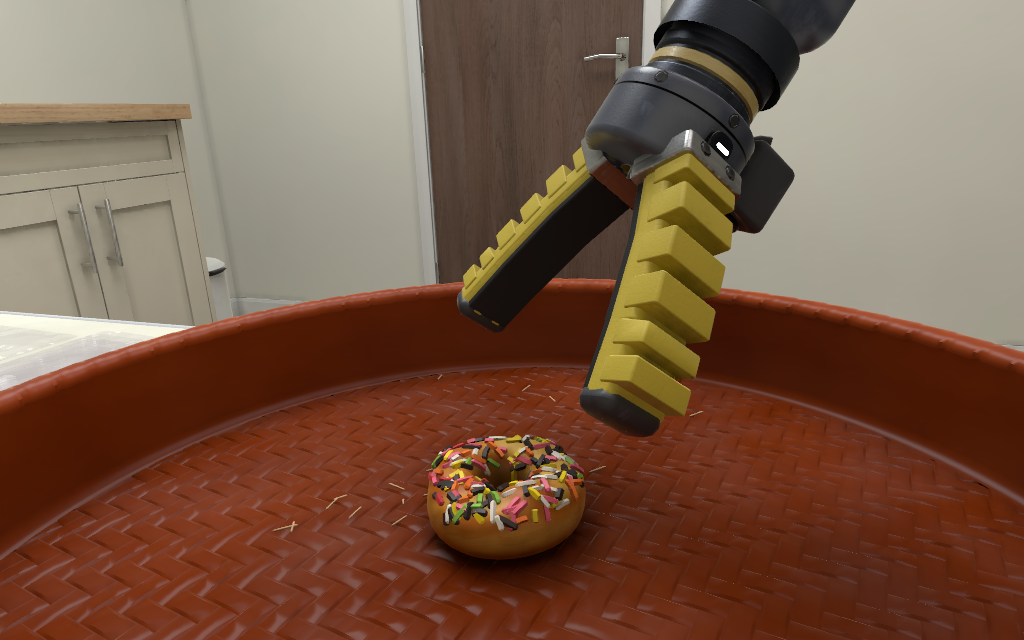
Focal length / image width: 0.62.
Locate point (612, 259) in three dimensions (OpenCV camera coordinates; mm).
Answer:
(368, -222, 2349)

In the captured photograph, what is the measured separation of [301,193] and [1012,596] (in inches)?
107.56

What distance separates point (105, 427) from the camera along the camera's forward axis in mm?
260

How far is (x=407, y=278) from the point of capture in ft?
8.605

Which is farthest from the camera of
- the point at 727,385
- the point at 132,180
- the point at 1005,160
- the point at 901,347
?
the point at 1005,160

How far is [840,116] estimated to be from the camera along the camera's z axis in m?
1.996

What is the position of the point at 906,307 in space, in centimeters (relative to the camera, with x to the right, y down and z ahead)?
(129.6, -4.1, 210.6)

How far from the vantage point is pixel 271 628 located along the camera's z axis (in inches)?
7.10

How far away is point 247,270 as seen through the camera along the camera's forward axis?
2849 mm

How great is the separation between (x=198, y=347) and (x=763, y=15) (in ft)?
0.863

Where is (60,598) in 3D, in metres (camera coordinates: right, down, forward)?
(-0.137, 0.085, 0.195)

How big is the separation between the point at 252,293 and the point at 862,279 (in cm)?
244.6

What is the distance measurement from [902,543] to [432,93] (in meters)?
2.372

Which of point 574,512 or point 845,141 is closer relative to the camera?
point 574,512

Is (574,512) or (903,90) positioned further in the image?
(903,90)

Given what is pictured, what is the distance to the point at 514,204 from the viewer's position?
2.395m

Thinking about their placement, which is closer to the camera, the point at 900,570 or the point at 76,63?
the point at 900,570

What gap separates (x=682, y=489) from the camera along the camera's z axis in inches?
9.41

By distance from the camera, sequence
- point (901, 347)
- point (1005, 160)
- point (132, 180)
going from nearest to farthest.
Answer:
point (901, 347) → point (132, 180) → point (1005, 160)

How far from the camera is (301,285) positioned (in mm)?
2788

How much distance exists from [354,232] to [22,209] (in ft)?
4.229

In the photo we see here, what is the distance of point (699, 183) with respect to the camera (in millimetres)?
181

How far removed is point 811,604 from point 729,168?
0.417ft
